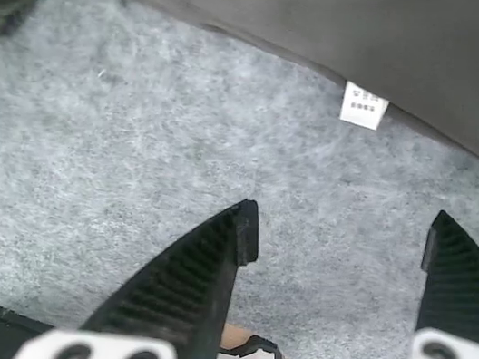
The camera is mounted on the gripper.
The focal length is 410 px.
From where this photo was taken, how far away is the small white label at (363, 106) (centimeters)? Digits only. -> 15.2
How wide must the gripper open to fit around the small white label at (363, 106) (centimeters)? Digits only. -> 1.6
